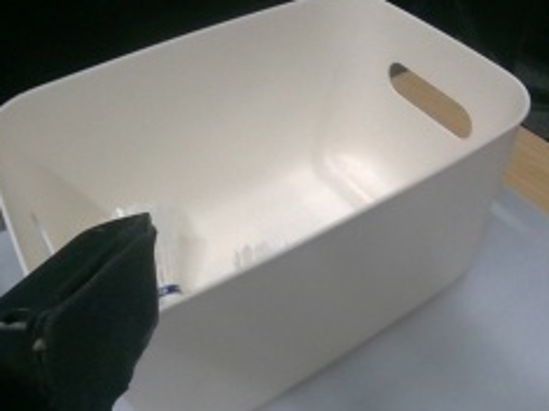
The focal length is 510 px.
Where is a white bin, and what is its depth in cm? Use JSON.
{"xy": [246, 129], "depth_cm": 38.5}
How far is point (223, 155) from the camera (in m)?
0.387
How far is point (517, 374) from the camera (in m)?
0.314
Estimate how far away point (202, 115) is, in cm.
35.6
